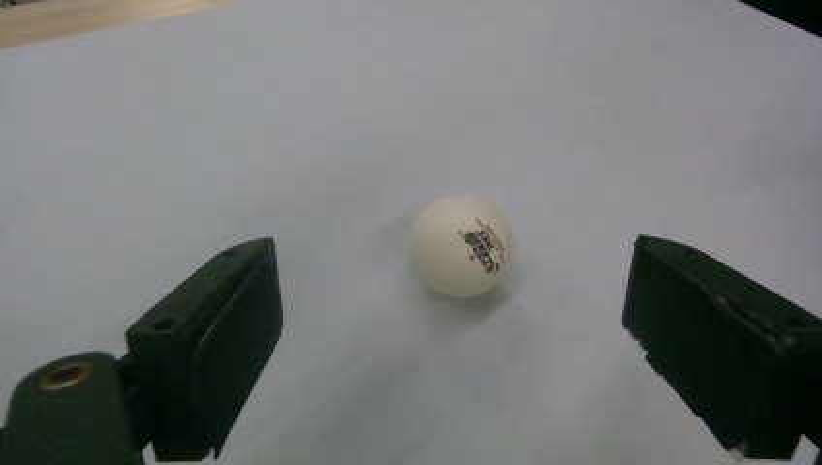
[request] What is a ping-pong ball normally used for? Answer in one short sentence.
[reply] It is used for playing table tennis.
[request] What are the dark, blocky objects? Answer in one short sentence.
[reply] They are the fingers of a gripper.
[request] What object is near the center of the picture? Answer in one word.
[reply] Ball
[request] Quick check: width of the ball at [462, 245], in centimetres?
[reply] Close to 3.7 cm.
